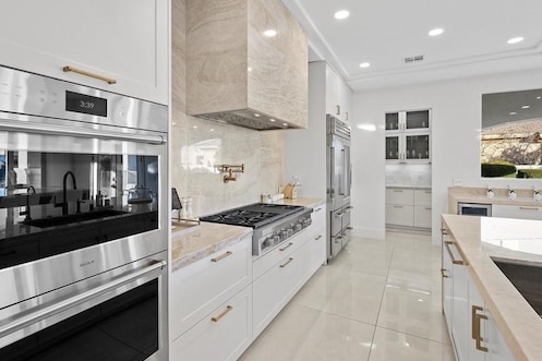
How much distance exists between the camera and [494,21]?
9.60 feet

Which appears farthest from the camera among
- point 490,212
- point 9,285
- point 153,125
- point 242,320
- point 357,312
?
point 490,212

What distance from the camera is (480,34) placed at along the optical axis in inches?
127

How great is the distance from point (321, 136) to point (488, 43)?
2.28 m

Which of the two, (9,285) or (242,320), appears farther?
(242,320)

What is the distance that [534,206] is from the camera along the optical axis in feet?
12.9

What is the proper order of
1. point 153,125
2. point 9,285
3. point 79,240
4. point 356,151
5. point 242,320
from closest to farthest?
point 9,285, point 79,240, point 153,125, point 242,320, point 356,151

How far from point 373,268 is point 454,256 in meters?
2.03

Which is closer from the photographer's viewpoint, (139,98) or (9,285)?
(9,285)

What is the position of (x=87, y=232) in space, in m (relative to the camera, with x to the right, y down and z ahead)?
(-0.65, 0.18, 1.01)

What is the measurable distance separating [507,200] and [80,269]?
202 inches

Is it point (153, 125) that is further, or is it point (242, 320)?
point (242, 320)

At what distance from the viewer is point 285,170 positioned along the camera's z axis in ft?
13.3

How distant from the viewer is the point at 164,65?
1223 millimetres

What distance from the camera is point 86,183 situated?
3.28 feet

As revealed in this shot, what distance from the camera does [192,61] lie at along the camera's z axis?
7.11 feet

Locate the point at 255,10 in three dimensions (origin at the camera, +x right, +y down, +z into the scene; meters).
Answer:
(-0.12, -1.28, 2.05)

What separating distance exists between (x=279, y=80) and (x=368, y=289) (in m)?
2.35

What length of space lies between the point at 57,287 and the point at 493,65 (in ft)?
17.8

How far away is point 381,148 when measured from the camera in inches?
205

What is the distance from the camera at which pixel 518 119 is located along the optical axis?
4.51 m

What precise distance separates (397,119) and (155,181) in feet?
17.9

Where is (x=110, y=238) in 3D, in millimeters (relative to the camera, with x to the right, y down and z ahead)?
(-607, 214, 1081)
